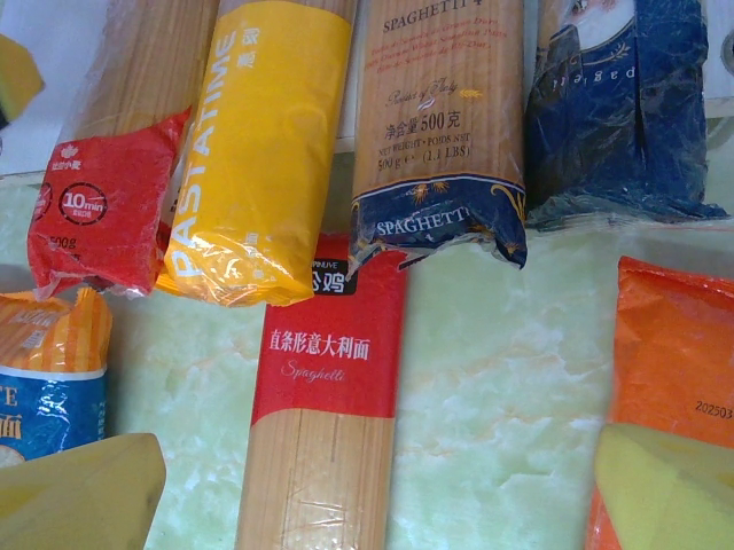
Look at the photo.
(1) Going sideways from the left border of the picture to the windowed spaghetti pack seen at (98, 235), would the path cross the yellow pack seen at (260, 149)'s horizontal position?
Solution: no
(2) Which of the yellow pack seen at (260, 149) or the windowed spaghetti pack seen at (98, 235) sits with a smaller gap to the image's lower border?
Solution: the windowed spaghetti pack
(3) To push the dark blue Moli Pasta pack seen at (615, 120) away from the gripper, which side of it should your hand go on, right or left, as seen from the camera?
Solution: left
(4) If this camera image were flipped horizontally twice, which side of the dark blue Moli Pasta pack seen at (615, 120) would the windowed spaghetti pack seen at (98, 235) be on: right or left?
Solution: left
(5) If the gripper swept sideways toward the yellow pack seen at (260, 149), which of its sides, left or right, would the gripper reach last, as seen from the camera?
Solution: left
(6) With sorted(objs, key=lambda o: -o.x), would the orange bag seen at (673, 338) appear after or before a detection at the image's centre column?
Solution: before
